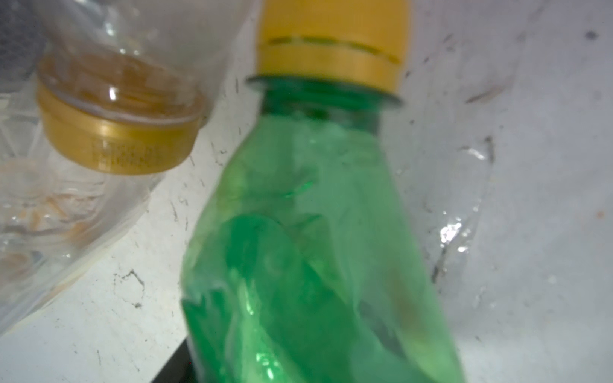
The distance between the lens and the point at (75, 155) is 6 cm.
Of the point at (103, 159) and the point at (432, 292), the one farther from the camera is the point at (432, 292).
Looking through the camera, the point at (481, 80) is about 7 cm away.
As the crow flies, the point at (18, 277) to the point at (75, 155) is 3 cm.
